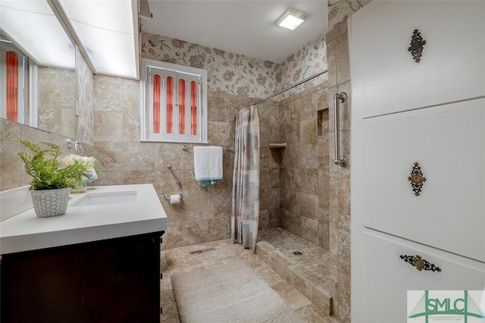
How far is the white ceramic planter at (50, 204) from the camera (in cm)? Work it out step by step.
Edges: (31, 198), (69, 198)
True size ≈ 14.7 cm
Apparent size = 69 - 31 = 38 px
Focal length ≈ 200 px
Distance = focal length × true size / apparent size = 200 × 14.7 / 38 = 77.4 cm
